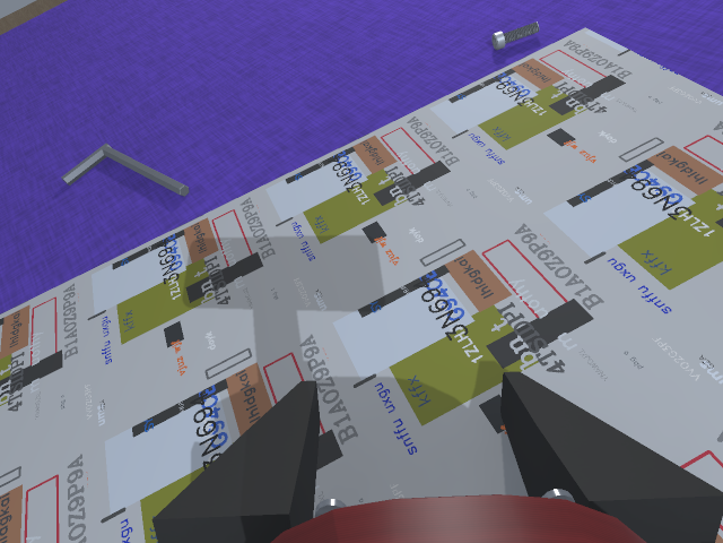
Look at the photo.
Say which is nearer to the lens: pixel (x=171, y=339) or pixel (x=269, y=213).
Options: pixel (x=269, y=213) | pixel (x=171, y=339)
pixel (x=171, y=339)

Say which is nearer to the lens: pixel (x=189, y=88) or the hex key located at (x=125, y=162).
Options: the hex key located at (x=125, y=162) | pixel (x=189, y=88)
the hex key located at (x=125, y=162)

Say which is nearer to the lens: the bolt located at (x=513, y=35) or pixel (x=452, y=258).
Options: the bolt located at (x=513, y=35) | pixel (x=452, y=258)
pixel (x=452, y=258)

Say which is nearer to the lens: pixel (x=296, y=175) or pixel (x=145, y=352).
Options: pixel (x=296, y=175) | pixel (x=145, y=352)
pixel (x=145, y=352)

